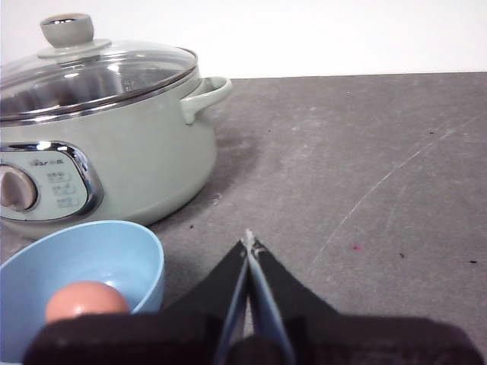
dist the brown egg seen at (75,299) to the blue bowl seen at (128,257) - 5 cm
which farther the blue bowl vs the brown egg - the blue bowl
